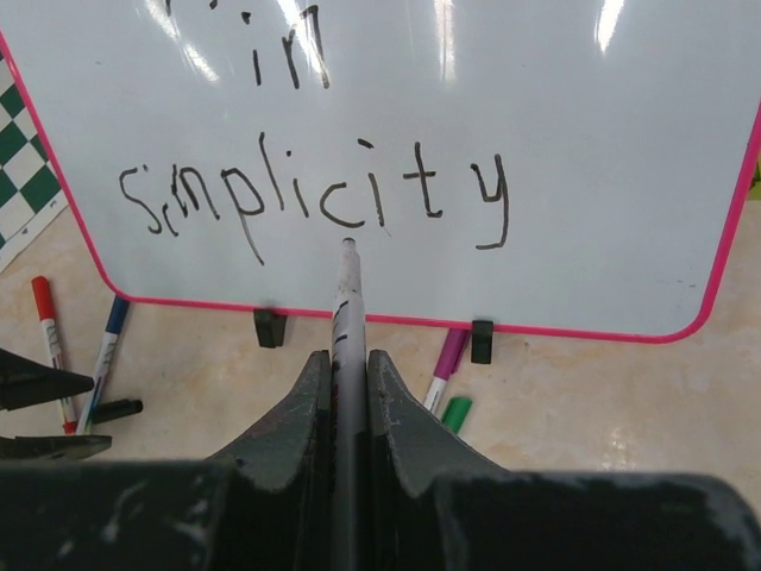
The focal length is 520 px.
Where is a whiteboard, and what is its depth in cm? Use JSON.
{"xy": [578, 119], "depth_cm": 25.0}
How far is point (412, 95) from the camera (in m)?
0.262
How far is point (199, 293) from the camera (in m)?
0.382
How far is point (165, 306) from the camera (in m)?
0.421
